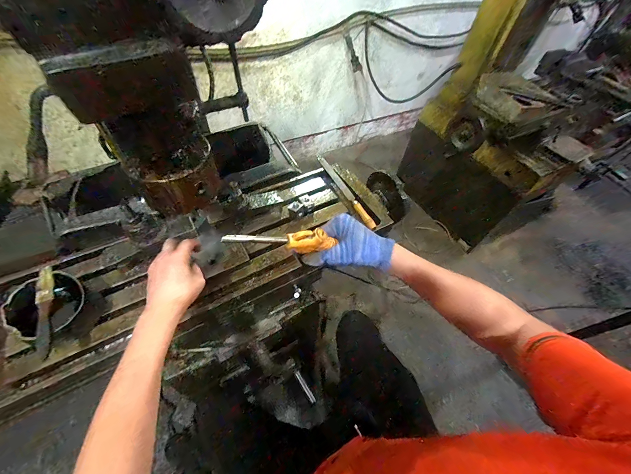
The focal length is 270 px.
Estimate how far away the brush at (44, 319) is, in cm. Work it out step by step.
Opposite edges: (45, 266), (43, 360)
Actual size parallel to the image plane ≈ 14.4 cm
Apparent size = √((45 − 43)² + (360 − 266)²) = 94 px
Distance = focal length × actual size / apparent size = 270 × 14.4 / 94 = 41.4 cm
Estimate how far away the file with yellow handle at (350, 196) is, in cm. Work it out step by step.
Opposite edges: (317, 156), (374, 229)
Actual size parallel to the image plane ≈ 23.0 cm
Apparent size = √((374 − 317)² + (229 − 156)²) = 93 px
Distance = focal length × actual size / apparent size = 270 × 23.0 / 93 = 66.8 cm
